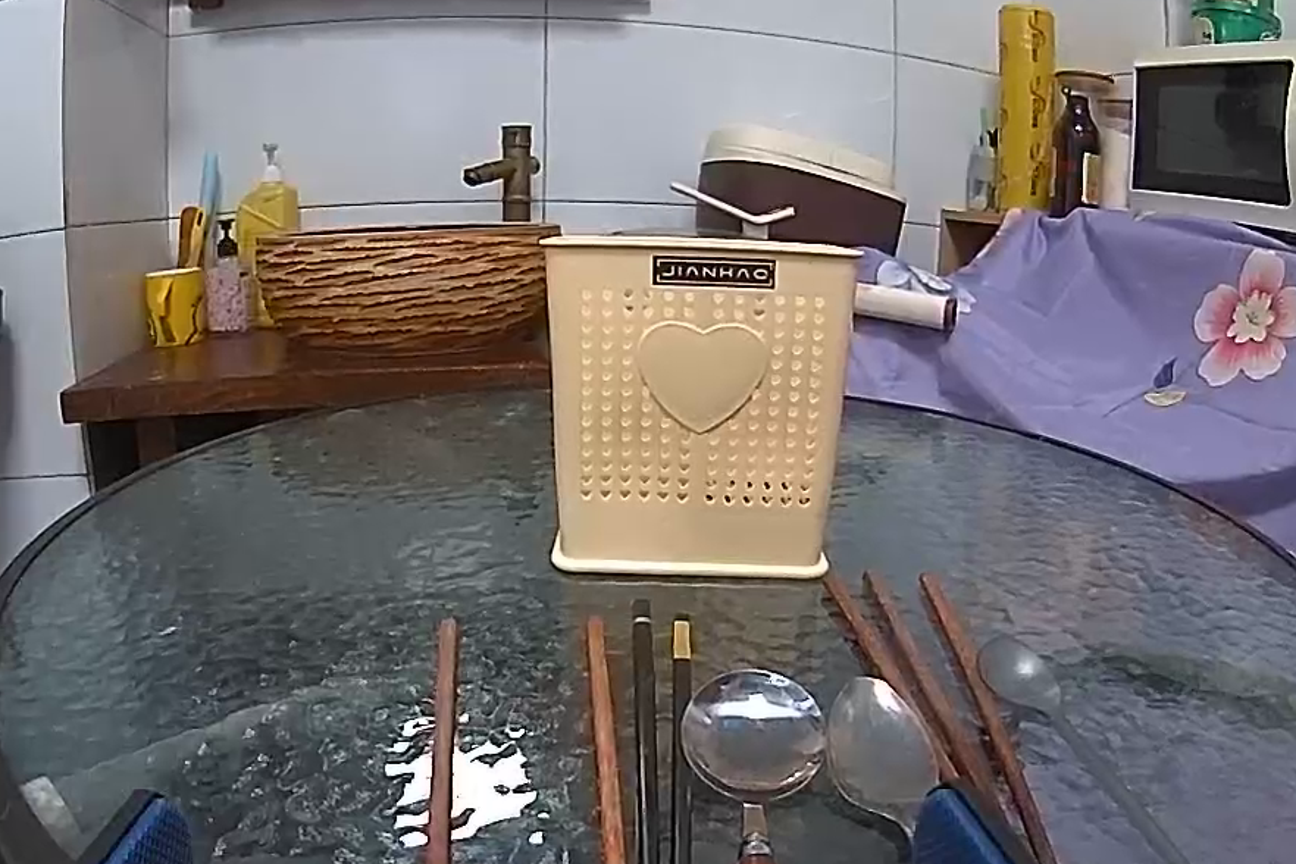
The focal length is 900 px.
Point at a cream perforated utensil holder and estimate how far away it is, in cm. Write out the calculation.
Pixel: (700, 362)
Edge pixels: (690, 573), (699, 240)
Size in the image = sqrt((699 - 690)^2 + (573 - 240)^2) = 333 px
Actual size: about 15.7 cm
Distance from the camera = focal length * actual size / size in the image = 900 * 15.7 / 333 = 42.4 cm
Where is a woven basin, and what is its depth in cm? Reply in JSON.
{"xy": [373, 288], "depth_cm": 94.8}
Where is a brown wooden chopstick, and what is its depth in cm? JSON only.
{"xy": [594, 634], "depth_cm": 35.9}
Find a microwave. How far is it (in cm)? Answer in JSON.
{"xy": [1271, 135], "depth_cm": 75.0}
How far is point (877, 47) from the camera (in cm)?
130.7
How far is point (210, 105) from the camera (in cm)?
122.3
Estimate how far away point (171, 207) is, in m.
1.266
